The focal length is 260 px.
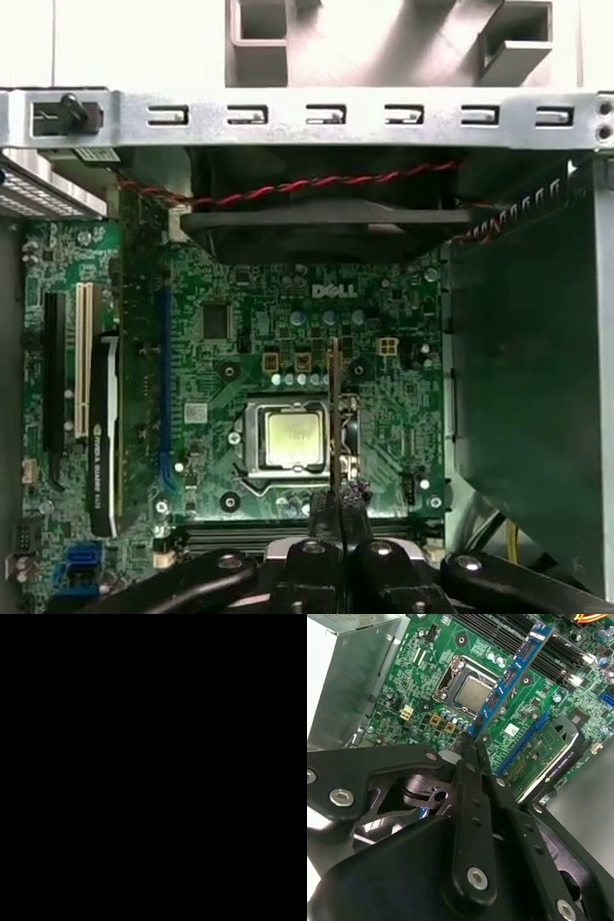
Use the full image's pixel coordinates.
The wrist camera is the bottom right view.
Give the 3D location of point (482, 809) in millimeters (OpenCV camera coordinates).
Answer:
(8, 15, 95)

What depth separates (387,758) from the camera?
99mm

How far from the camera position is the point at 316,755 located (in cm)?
8.1

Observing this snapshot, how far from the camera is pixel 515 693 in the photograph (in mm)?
273

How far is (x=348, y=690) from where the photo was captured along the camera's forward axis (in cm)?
18.5

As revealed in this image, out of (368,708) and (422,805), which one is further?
(368,708)

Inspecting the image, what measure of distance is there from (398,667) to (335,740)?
0.098 m

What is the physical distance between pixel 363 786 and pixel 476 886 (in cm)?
4.4

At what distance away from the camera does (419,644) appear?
0.823ft

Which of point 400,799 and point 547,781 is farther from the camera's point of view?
point 547,781

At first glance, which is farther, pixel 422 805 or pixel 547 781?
pixel 547 781

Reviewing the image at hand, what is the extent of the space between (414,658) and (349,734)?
0.104 meters

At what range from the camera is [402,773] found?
10.1 centimetres

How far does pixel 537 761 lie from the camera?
252 mm

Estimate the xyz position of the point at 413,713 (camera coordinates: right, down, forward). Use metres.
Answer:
(-0.051, -0.059, 0.287)

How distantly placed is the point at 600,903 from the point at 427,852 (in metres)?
0.060

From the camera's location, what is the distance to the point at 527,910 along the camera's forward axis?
2.85 inches
